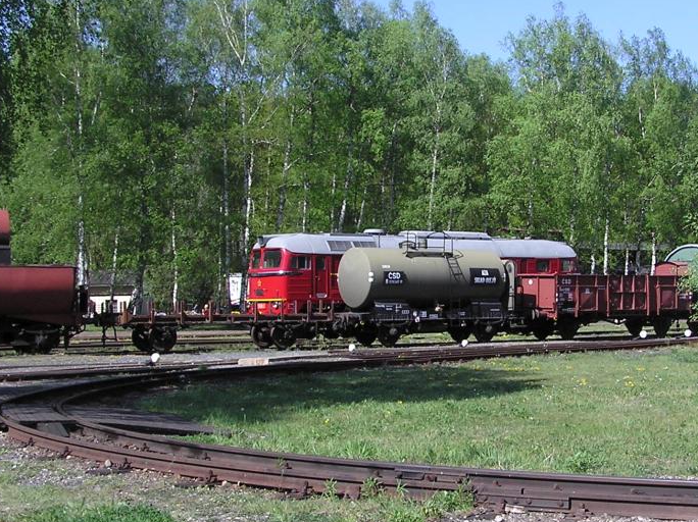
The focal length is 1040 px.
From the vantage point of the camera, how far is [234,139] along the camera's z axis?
1842 inches

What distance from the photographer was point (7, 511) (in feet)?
30.1

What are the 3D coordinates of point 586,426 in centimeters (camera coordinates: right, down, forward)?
(318, 223, 1375)

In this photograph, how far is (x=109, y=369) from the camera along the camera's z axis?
22.9 m

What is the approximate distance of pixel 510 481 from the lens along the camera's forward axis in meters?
9.14

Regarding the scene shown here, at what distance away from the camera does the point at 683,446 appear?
12.0 m

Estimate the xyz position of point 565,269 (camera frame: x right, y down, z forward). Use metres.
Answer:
(8.24, 0.32, 39.17)

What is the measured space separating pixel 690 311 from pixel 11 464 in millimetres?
31275

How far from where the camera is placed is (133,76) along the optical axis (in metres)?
43.9

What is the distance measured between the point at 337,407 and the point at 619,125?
147 ft

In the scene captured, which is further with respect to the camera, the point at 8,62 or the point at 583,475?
the point at 8,62

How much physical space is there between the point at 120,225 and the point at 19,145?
2334cm

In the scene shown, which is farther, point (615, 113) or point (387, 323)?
point (615, 113)

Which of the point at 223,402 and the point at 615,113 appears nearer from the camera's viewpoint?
the point at 223,402

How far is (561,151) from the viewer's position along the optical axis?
172ft

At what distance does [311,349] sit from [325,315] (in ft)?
3.88

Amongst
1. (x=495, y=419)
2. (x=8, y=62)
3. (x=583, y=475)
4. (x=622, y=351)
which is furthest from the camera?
(x=622, y=351)

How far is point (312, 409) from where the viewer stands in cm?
1627

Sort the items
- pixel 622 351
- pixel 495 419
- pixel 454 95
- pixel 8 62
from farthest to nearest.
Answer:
pixel 454 95, pixel 622 351, pixel 8 62, pixel 495 419

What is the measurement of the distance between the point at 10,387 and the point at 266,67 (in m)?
29.7

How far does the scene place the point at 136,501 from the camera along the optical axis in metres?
9.62

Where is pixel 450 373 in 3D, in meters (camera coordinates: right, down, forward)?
(2.16, 2.40, 22.09)

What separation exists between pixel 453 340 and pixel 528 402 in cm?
1913
